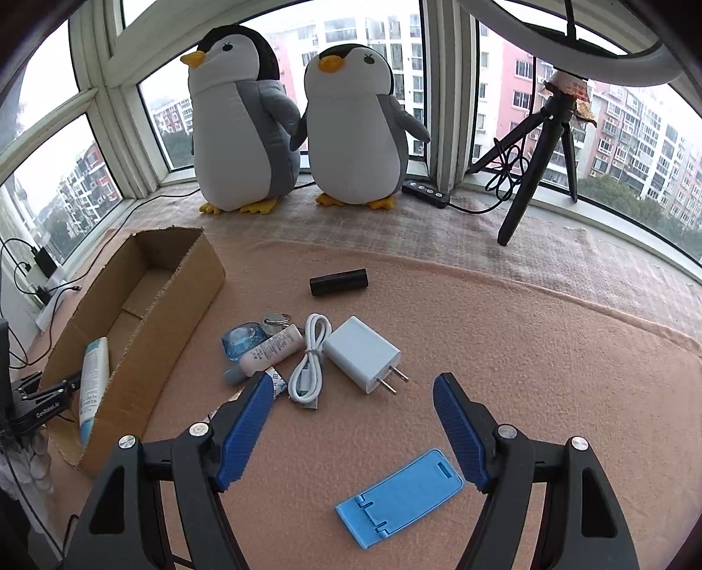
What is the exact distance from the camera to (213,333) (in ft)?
0.768

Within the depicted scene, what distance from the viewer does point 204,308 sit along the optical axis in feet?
0.807

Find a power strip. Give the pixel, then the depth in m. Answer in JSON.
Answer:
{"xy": [426, 190], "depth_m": 0.333}

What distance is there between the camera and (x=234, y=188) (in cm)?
33.5

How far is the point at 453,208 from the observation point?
1.053ft

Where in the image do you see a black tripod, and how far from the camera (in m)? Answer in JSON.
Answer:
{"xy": [540, 153], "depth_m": 0.202}

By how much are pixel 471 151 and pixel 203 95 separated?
38.0cm

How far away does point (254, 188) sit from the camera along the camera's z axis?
1.103 feet

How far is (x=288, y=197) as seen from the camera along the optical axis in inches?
14.93

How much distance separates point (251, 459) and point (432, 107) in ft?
1.362

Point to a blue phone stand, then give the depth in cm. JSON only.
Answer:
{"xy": [399, 495], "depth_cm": 13.8}

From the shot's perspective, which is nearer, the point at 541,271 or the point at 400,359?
the point at 400,359

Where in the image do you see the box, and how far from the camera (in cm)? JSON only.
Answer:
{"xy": [175, 307], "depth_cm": 20.3}

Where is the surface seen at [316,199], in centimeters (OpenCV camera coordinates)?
(-5.0, -14.5, 35.1)

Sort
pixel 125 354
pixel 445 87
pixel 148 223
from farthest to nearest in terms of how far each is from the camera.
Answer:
pixel 148 223
pixel 445 87
pixel 125 354

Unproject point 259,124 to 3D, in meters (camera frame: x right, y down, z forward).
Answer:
(-0.121, -0.233, 0.279)

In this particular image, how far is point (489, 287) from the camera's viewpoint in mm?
235

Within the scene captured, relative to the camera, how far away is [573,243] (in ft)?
0.875

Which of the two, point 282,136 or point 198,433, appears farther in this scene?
point 282,136

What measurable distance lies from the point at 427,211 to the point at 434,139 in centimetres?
10.4

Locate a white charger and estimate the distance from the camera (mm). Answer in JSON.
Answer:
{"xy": [362, 352], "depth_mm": 184}

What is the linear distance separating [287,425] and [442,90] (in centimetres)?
38.4
